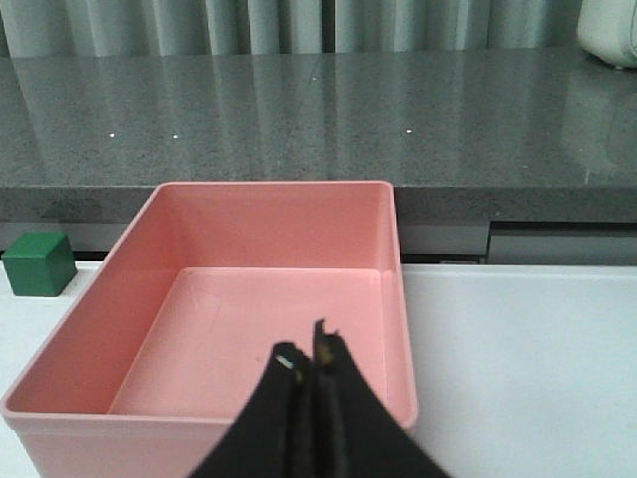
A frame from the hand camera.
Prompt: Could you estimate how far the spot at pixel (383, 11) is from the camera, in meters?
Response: Somewhere near 1.118 meters.

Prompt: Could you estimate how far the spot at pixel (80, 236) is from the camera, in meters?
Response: Somewhere near 0.650 meters.

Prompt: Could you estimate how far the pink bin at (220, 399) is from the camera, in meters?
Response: Somewhere near 0.473 meters.

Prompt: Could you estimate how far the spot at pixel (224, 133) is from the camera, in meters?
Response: Somewhere near 0.749 meters.

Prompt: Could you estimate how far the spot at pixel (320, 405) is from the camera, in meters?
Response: Somewhere near 0.094 meters.

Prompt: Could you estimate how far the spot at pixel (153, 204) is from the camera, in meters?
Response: Somewhere near 0.565 meters.

